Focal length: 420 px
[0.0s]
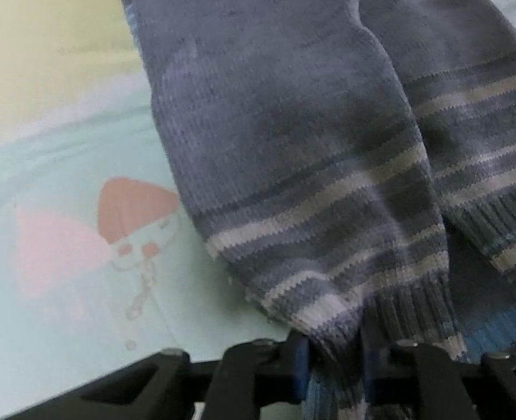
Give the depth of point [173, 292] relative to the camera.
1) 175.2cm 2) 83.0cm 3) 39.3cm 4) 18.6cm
4)
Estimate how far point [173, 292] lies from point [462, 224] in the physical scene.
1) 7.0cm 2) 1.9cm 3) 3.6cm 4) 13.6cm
4)
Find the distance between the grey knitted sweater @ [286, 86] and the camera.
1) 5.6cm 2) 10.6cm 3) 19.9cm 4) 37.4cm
3)
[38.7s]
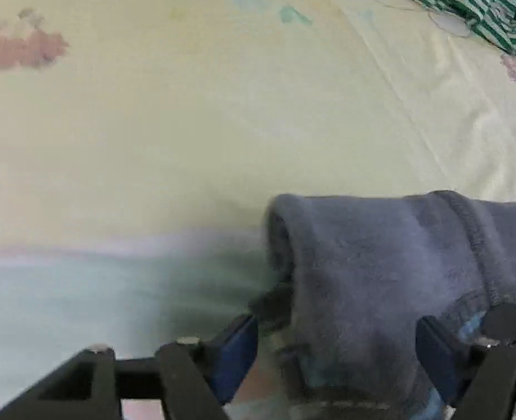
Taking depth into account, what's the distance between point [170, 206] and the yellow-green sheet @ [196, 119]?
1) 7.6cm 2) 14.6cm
1)
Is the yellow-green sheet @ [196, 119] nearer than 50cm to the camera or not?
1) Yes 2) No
1)
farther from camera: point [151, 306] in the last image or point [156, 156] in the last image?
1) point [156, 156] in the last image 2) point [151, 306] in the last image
1)
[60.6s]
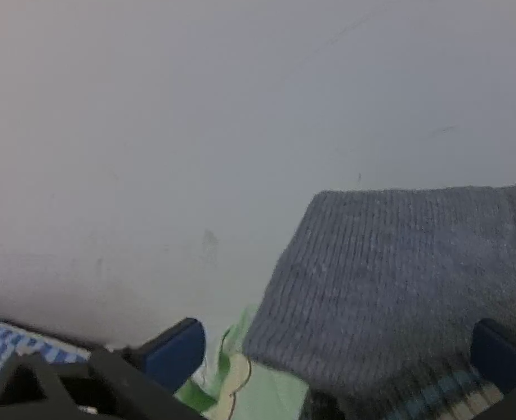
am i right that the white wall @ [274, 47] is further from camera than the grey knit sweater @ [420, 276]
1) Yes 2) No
1)
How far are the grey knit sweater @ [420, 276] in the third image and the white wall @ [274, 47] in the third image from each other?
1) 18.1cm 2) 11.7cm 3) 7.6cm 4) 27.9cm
1)
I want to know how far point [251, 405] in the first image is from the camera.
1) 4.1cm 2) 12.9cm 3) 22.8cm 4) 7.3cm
4)
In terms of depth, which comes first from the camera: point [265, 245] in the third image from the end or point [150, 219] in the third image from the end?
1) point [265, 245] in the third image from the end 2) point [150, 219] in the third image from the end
1)
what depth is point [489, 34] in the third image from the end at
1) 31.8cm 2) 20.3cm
2)
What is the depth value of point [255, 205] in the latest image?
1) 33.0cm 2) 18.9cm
1)
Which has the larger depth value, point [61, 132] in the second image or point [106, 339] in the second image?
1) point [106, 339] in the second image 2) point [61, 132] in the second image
2)
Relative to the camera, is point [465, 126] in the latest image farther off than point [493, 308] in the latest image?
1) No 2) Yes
2)
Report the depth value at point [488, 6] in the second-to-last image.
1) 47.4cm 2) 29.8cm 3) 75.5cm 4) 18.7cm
1)
